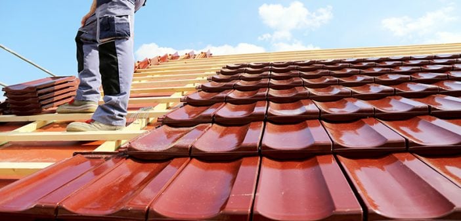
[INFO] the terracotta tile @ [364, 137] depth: 1.19 meters
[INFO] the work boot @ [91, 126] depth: 1.82 meters
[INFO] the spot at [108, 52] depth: 1.85 meters
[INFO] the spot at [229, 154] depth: 1.14 meters
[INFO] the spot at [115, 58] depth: 1.85 meters
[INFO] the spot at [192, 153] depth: 1.17 meters
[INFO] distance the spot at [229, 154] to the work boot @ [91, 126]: 0.96 meters
